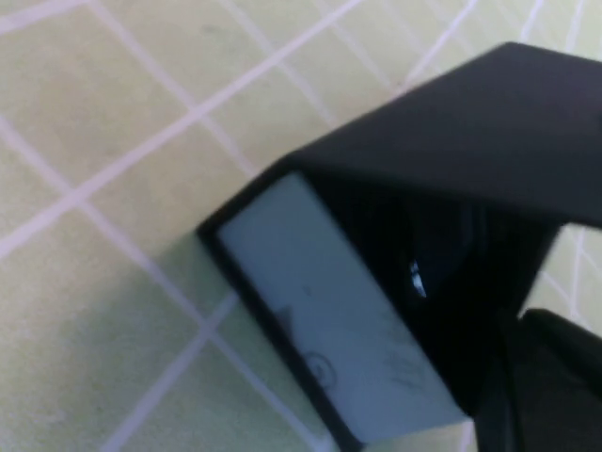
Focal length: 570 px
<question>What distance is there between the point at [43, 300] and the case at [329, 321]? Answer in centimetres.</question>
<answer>5.7</answer>
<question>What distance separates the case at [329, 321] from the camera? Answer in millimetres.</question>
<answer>123</answer>
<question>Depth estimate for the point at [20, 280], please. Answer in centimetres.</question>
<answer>10.5</answer>
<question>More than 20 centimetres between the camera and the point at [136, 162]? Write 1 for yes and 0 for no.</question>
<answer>0</answer>
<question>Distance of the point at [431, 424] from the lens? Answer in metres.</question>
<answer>0.119</answer>
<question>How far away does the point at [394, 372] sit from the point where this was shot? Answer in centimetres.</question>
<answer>11.9</answer>
